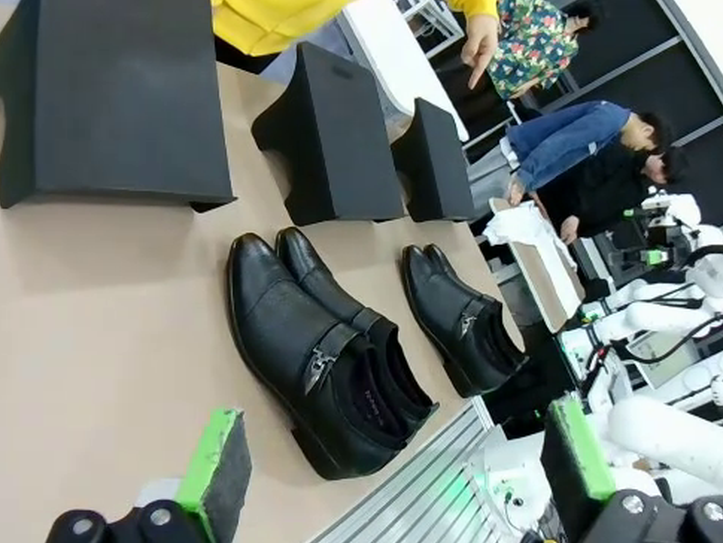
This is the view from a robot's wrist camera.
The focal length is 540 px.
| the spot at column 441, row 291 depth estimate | 85.7 centimeters |
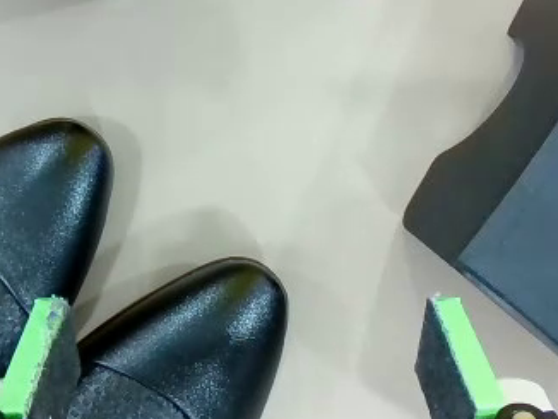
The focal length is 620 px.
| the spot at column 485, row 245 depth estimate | 23.1 centimeters |
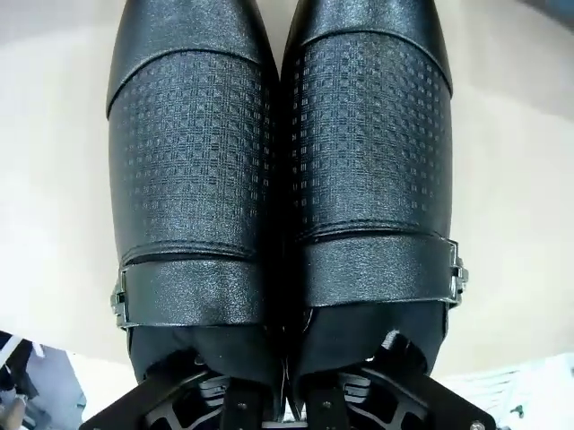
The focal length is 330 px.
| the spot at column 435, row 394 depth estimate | 7.9 centimeters |
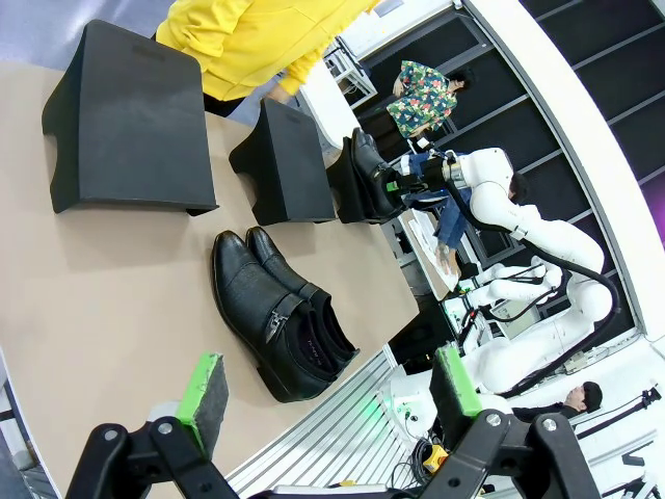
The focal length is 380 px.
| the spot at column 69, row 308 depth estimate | 31.7 centimeters |
